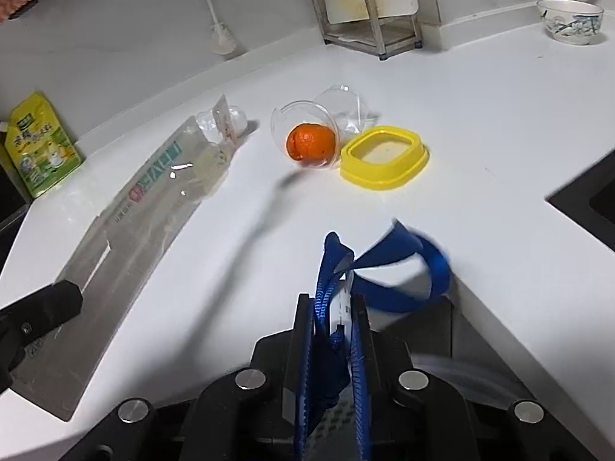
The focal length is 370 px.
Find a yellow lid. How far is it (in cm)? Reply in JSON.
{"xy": [403, 157], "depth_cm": 29.1}
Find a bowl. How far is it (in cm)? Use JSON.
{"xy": [571, 20], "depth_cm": 40.7}
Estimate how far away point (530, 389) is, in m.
0.17
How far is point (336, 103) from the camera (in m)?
0.40
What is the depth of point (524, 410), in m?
0.07
